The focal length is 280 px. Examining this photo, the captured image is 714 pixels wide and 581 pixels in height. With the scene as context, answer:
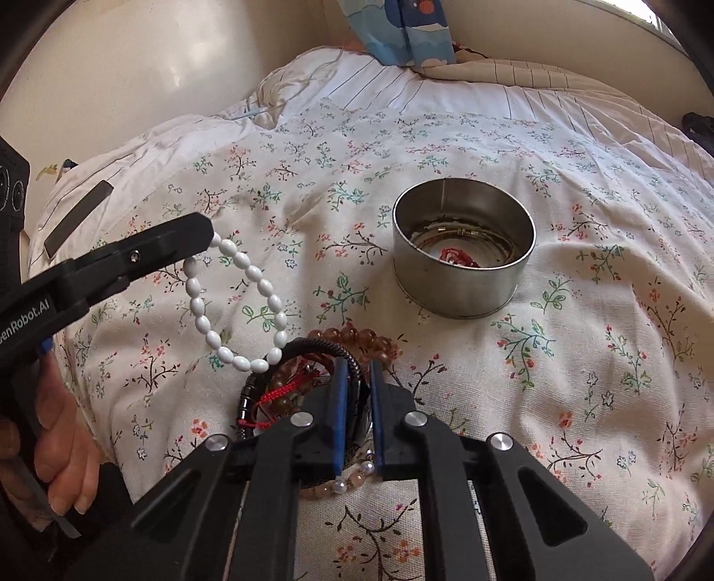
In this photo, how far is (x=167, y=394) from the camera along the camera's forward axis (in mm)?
148

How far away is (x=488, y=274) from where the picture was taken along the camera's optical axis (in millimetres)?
138

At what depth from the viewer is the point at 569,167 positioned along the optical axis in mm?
235

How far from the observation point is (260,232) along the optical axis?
11.71 inches

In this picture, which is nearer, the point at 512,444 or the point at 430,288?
the point at 512,444

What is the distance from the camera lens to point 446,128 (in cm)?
35.8

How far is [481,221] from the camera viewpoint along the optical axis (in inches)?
8.10

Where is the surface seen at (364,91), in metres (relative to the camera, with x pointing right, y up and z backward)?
(0.016, 0.533, -0.555)

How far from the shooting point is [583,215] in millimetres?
176

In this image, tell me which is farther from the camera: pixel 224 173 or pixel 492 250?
pixel 224 173

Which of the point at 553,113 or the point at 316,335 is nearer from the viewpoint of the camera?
the point at 316,335

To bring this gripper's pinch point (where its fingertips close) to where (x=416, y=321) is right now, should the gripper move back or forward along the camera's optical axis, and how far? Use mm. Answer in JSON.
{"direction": "forward", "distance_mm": 47}

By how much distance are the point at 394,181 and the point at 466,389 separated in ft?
0.702

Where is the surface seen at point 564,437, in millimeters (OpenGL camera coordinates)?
(114, -76, -105)

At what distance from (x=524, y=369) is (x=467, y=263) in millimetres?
90

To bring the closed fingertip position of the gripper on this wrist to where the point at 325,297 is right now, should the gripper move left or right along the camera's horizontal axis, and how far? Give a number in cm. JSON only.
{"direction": "left", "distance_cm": 2.4}

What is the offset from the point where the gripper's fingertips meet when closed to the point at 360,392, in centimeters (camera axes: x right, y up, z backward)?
(0.0, -0.4, 1.2)

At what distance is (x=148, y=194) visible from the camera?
288 millimetres

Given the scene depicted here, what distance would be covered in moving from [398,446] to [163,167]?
18.55 inches

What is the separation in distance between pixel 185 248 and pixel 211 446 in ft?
0.271

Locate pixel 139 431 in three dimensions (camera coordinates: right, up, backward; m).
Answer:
(-0.156, -0.094, -0.133)

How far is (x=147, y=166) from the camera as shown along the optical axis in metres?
0.309

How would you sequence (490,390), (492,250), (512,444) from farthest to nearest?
(492,250), (490,390), (512,444)

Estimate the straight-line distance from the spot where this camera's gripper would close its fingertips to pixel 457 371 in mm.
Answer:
56

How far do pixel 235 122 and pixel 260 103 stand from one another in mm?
227

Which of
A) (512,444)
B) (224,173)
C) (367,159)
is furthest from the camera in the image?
(224,173)
